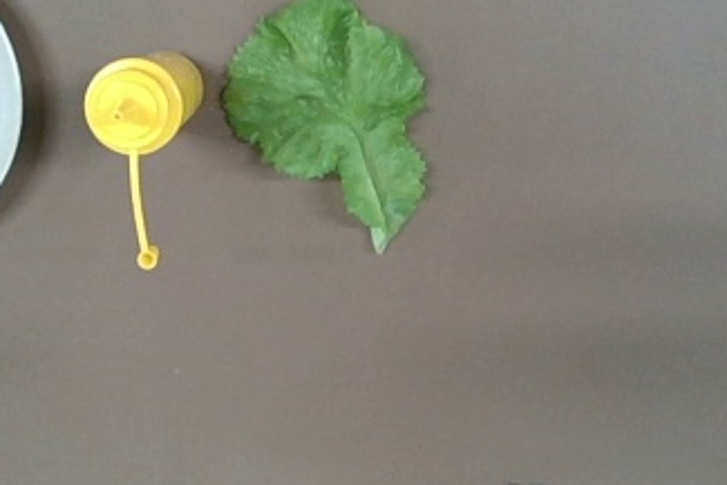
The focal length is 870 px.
In a left-right flipped copy of this picture, which side would the yellow squeeze bottle at <142, 99> be on relative to the leaf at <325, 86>, left or right?
Right.
If we keep only the pixel columns to the right of the leaf's center, is the yellow squeeze bottle at <142, 99>'s center kept?
No.
